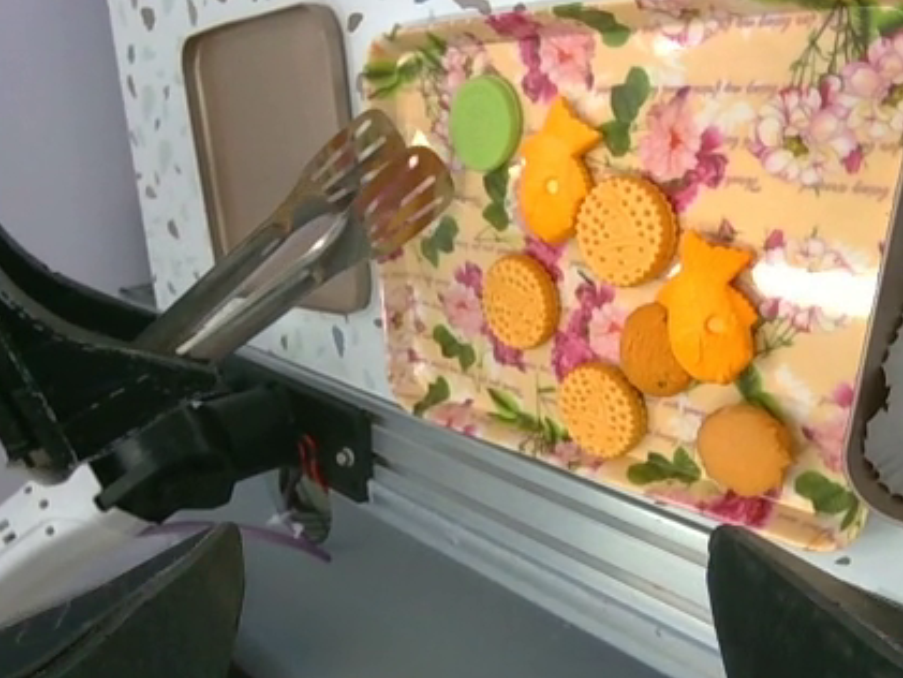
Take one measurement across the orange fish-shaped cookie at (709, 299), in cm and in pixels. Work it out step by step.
True span ≈ 5.6 cm
Edges: (700, 381), (716, 242)
Span in pixels = √((716 - 700)² + (381 - 242)²) = 140 px
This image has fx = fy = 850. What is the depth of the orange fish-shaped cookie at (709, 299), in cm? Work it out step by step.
Depth = focal length · true span / span in pixels = 850 · 5.6 / 140 = 34.0 cm
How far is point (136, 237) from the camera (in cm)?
81.6
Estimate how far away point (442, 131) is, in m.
0.445
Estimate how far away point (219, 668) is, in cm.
13.5
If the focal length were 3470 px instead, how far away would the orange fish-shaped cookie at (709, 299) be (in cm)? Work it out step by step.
Depth = focal length · true span / span in pixels = 3470 · 5.6 / 140 = 138.8 cm
